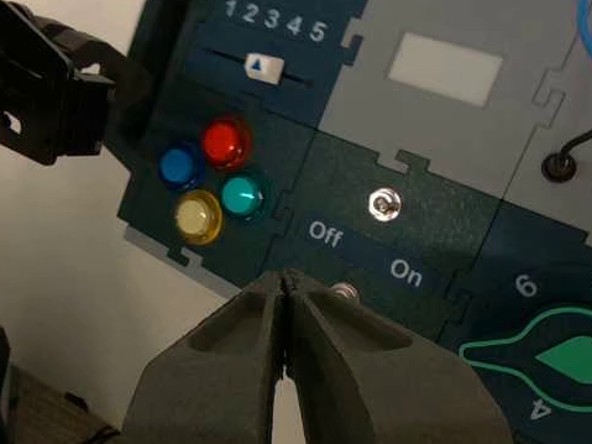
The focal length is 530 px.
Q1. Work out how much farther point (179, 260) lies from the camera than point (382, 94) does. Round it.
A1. 0.05 metres

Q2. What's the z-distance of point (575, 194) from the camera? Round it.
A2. 0.24 metres

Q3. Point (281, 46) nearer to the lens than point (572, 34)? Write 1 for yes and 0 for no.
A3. 0

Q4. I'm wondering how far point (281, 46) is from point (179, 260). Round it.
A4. 0.14 metres

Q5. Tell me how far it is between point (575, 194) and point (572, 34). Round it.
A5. 0.07 metres

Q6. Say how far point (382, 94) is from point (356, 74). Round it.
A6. 0.02 metres

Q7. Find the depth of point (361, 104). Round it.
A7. 0.28 metres

